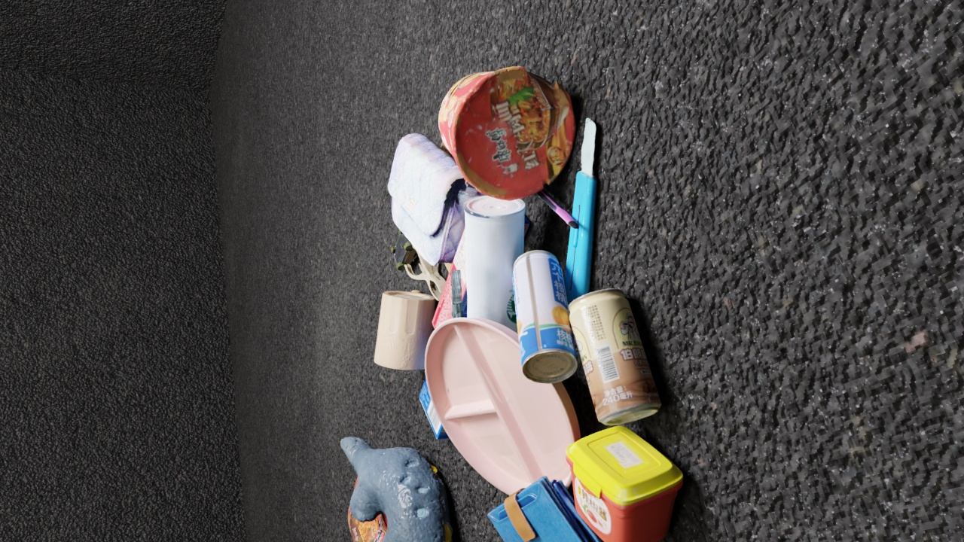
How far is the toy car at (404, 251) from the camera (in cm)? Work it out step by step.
Opposite edges: (401, 232), (412, 269)
Actual size: about 6.2 cm
Apparent size = sqrt((412 - 401)^2 + (269 - 232)^2) = 39 px
Focal length: about 690 px
Depth = focal length * actual size / apparent size = 690 * 6.2 / 39 = 109.7 cm
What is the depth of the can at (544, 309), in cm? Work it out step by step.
Opposite edges: (531, 250), (551, 383)
Actual size: about 13.5 cm
Apparent size = sqrt((551 - 531)^2 + (383 - 250)^2) = 134 px
Depth = focal length * actual size / apparent size = 690 * 13.5 / 134 = 69.5 cm
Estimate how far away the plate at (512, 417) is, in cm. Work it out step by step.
Opposite edges: (432, 331), (569, 484)
Actual size: about 23.0 cm
Apparent size = sqrt((569 - 432)^2 + (484 - 331)^2) = 205 px
Depth = focal length * actual size / apparent size = 690 * 23.0 / 205 = 77.4 cm
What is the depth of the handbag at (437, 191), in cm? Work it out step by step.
Opposite edges: (428, 138), (429, 263)
Actual size: about 17.1 cm
Apparent size = sqrt((429 - 428)^2 + (263 - 138)^2) = 125 px
Depth = focal length * actual size / apparent size = 690 * 17.1 / 125 = 94.4 cm
